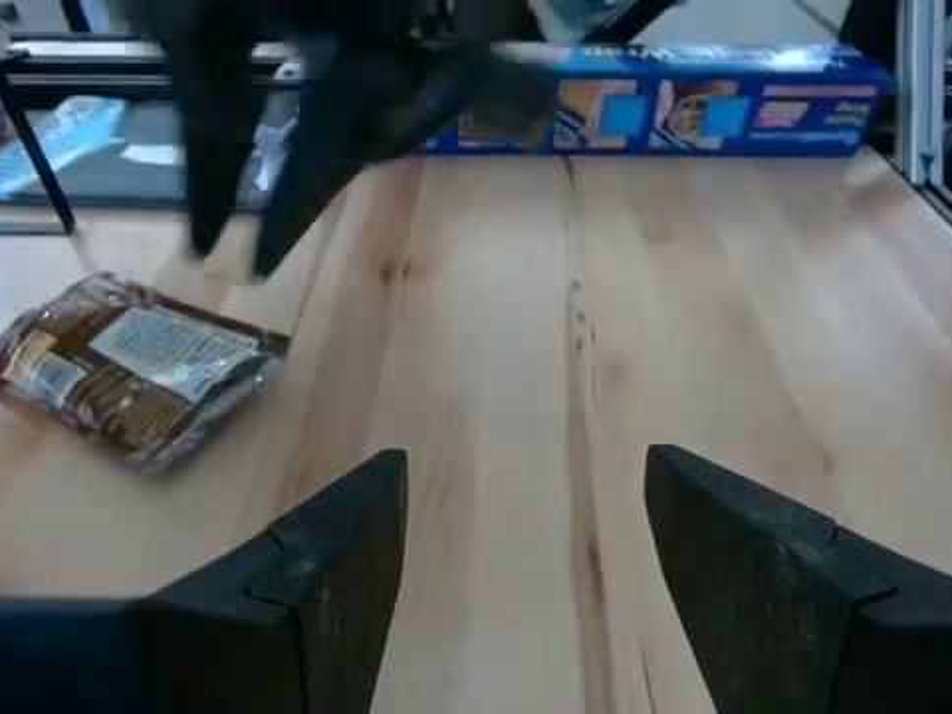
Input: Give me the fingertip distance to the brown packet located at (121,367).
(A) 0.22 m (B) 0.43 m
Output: A
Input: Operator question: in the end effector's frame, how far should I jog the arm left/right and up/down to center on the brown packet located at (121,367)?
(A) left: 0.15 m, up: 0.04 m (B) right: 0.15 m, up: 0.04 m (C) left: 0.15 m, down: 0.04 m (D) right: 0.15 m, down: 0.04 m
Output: C
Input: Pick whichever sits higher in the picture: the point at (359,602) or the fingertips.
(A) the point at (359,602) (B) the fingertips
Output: B
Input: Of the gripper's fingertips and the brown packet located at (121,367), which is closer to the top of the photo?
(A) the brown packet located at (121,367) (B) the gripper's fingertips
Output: A
